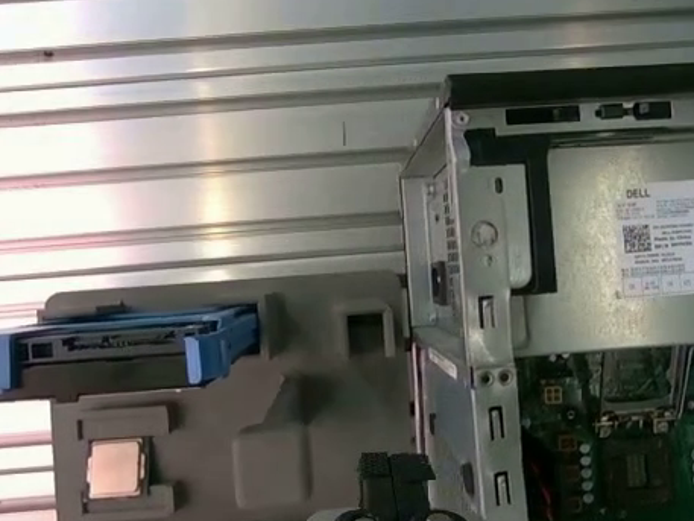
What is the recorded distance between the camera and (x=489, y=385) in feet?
0.678

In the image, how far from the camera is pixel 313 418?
0.371 metres

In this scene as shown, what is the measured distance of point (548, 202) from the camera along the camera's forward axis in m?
0.211

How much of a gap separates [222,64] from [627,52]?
0.264 metres

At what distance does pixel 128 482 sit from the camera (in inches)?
14.02

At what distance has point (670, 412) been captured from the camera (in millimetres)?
357

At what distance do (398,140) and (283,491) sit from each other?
23.1 cm

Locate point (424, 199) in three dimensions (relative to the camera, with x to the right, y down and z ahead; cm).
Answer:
(4.7, -3.7, 36.8)

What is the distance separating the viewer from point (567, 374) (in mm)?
358

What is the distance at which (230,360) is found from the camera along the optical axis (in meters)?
0.247

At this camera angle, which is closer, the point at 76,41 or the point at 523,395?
the point at 523,395

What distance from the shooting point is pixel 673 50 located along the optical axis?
0.388 metres

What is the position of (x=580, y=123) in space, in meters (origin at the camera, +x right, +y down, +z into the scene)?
(0.084, -0.049, 0.213)

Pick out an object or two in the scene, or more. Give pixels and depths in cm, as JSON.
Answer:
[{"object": "disk", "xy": [99, 345], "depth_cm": 22.3}]

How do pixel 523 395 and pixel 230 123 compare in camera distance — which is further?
pixel 230 123

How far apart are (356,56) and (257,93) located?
67 millimetres

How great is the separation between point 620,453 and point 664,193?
0.201m
